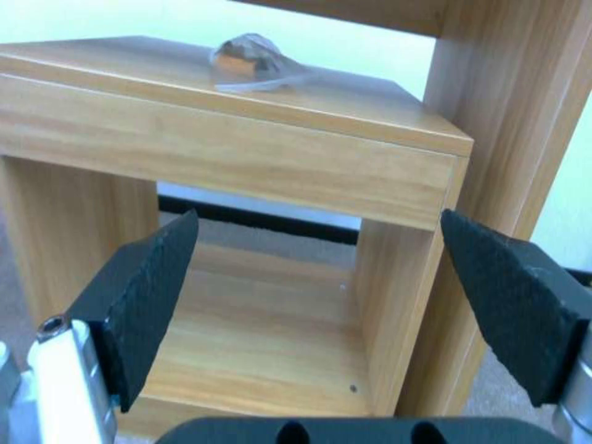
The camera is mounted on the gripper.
Query: please estimate depth for the spot at pixel (76, 244)
A) 53.6 cm B) 34.8 cm
Result: A)
Query: How far away from the viewer does the spot at pixel (560, 389) sit?
A) 7.8 cm B) 16.7 cm
Result: A)
Query: Give an estimate of the distance between the spot at pixel (516, 291) and the spot at pixel (3, 118).
A) 90.7 cm B) 176.9 cm C) 46.6 cm
Result: C)
Query: please estimate depth for the spot at pixel (536, 265)
A) 16.0 cm B) 4.7 cm C) 8.6 cm D) 2.5 cm
Result: C)
Query: What's the z-distance of the spot at pixel (106, 357) from the camera?
A) 13.1 cm B) 42.8 cm C) 23.6 cm D) 7.2 cm
Result: D)
Query: Which of the spot at pixel (3, 118) and the spot at pixel (117, 308) is the camera farther from?
A) the spot at pixel (3, 118) B) the spot at pixel (117, 308)
Result: A)
Query: What distance separates the spot at pixel (516, 291) from the camera?
A) 5.4 cm B) 14.3 cm C) 8.8 cm
Result: C)
